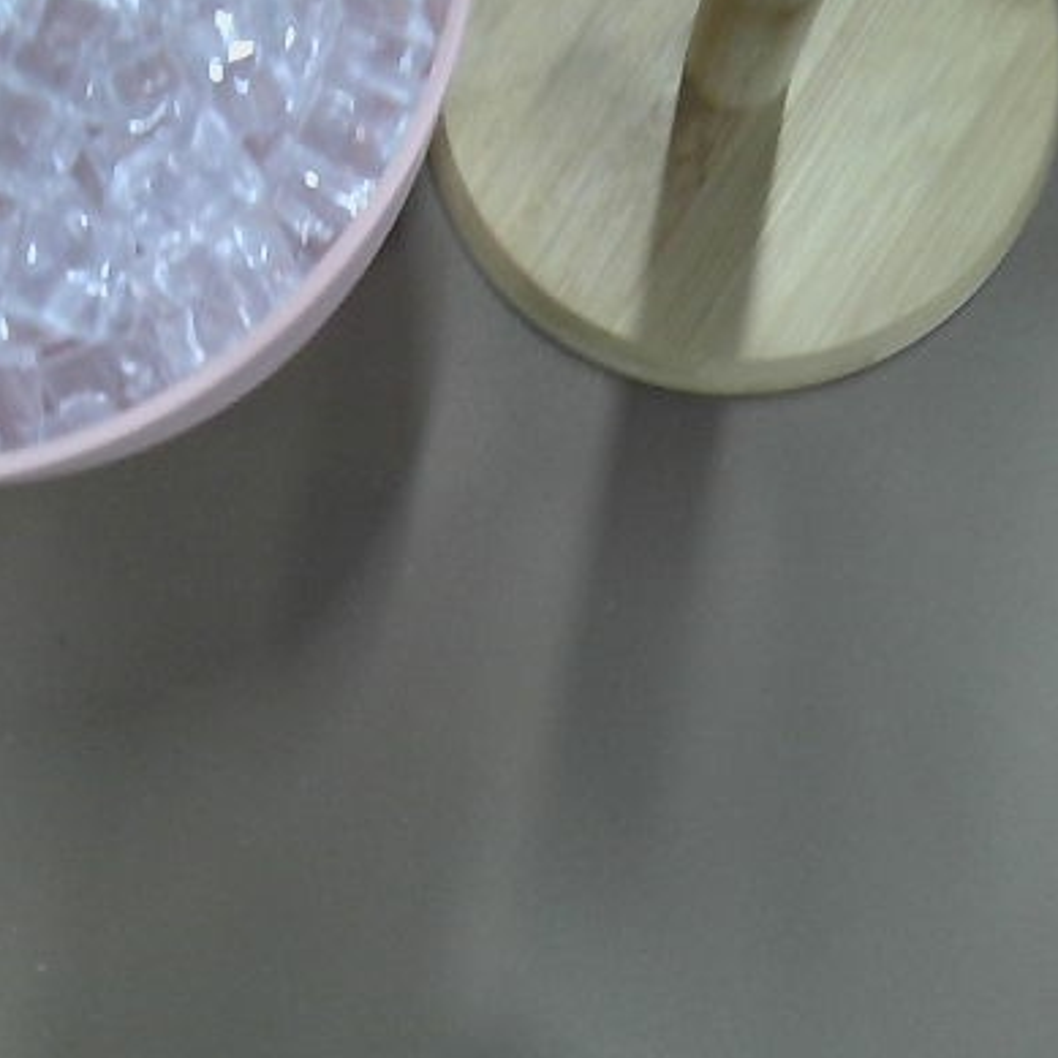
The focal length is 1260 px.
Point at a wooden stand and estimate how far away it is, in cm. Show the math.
Position in the image: (741, 191)
Edges: (439, 171), (1045, 171)
Size in pixels = 1045 − 439 = 606 px
True size ≈ 14.2 cm
Distance = focal length × true size ÷ size in pixels = 1260 × 14.2 ÷ 606 = 29.5 cm
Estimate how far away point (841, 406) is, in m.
0.301
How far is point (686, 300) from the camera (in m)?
0.294
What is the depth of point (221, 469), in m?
0.306
